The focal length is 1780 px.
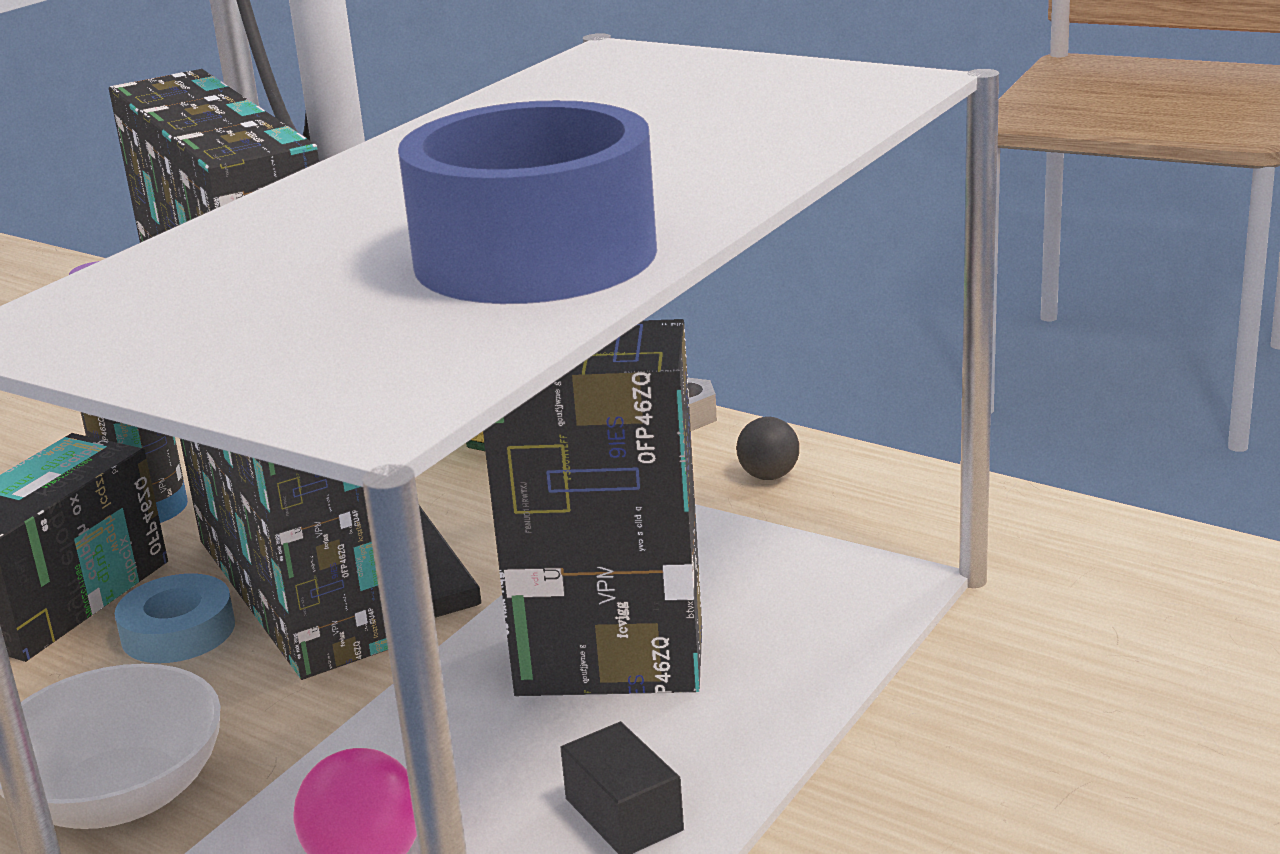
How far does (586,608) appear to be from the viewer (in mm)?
893

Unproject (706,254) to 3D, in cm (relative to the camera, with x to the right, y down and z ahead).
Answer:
(2.5, -6.6, 67.8)

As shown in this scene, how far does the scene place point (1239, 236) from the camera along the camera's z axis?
335.4cm

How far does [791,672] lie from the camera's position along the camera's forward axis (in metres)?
0.923

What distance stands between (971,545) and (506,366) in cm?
45.6

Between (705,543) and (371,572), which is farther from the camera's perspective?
(705,543)

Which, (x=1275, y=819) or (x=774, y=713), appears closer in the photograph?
(x=1275, y=819)

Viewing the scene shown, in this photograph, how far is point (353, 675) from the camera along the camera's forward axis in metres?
0.959

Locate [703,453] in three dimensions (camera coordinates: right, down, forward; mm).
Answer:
(41, 17, 1163)

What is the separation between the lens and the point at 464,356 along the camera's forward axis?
0.608 metres

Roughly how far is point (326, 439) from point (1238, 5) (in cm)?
246.5

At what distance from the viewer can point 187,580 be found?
102.3 cm

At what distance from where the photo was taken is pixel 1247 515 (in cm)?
243.8

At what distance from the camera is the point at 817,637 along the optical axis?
951mm

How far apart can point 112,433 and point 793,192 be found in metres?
0.537

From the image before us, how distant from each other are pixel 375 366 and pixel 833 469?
1.868 ft

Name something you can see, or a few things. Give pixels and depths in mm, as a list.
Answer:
- box (601, 524): 871 mm

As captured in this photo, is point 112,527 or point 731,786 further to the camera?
point 112,527
